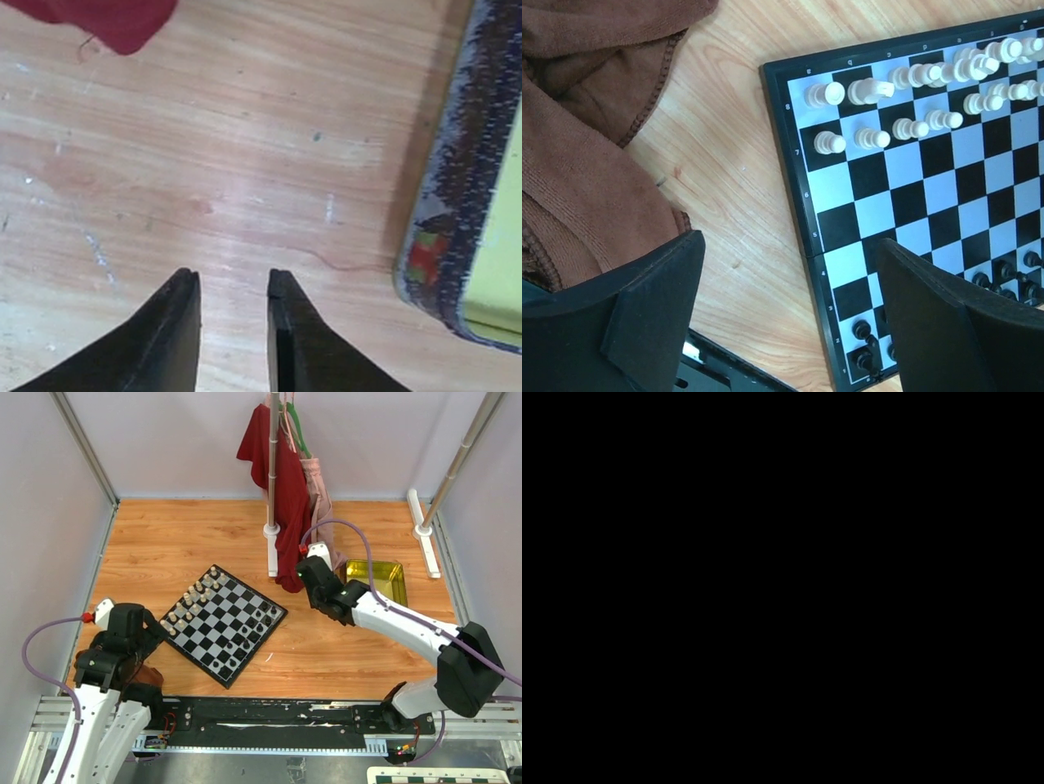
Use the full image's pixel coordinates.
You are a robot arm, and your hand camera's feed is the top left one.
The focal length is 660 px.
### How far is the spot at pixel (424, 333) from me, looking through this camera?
around 27.3 centimeters

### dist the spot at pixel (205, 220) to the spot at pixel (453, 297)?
around 9.5 centimeters

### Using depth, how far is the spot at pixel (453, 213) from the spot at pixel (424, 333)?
around 6.5 centimeters

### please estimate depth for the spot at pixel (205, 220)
around 25.2 centimeters

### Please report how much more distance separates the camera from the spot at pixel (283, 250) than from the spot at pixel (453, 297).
around 4.2 centimeters

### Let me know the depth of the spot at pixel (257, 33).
around 25.0 centimeters

